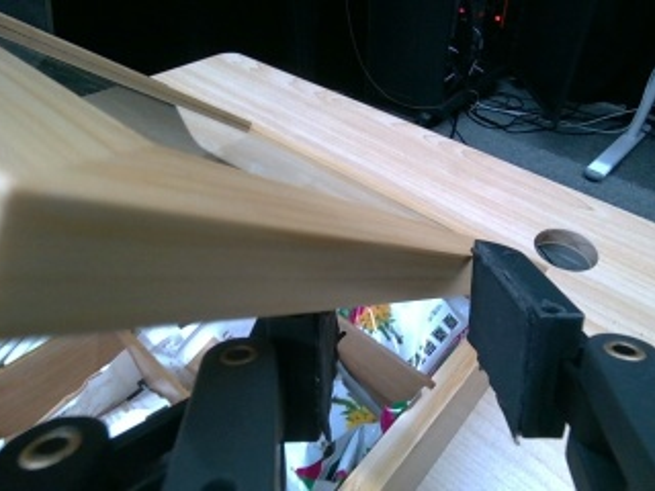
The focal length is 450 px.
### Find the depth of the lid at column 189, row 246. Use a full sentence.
The range from the camera to the lid at column 189, row 246 is 4.7 centimetres.

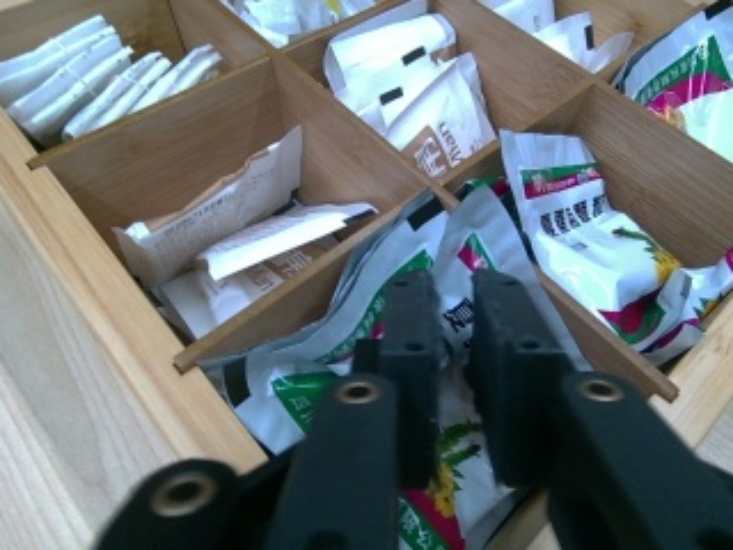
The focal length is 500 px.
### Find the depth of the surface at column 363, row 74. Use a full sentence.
The range from the camera to the surface at column 363, row 74 is 16.1 centimetres.

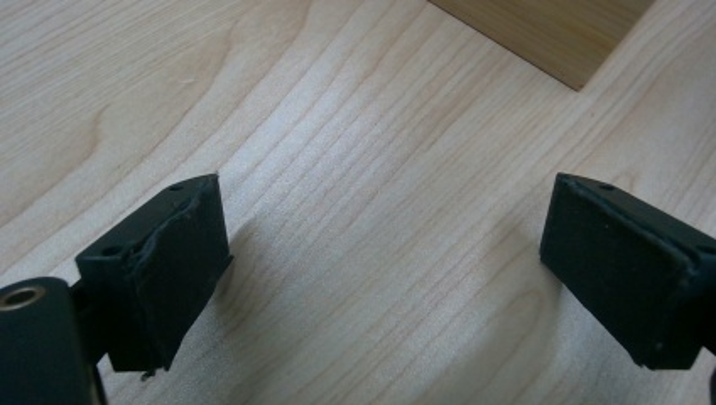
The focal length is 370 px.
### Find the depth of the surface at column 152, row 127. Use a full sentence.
The range from the camera to the surface at column 152, row 127 is 11.4 centimetres.

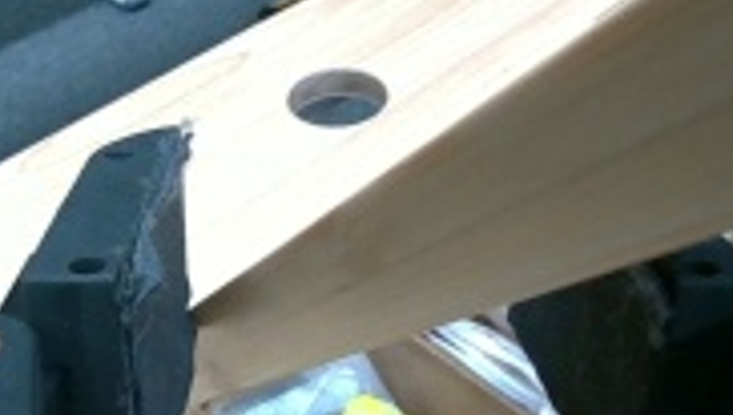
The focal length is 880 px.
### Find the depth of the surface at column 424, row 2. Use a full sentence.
The range from the camera to the surface at column 424, row 2 is 50.8 centimetres.

